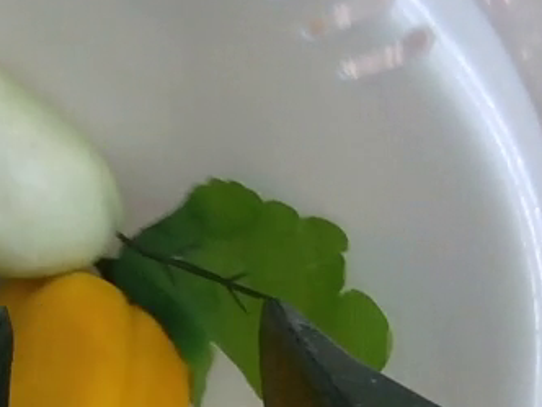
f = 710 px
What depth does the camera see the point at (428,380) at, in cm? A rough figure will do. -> 17 centimeters
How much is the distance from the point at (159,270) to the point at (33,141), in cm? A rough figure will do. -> 6 centimeters
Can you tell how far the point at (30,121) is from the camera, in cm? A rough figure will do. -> 18 centimeters
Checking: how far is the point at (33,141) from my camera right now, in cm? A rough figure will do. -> 18 centimeters
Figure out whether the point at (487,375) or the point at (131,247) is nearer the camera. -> The point at (487,375)
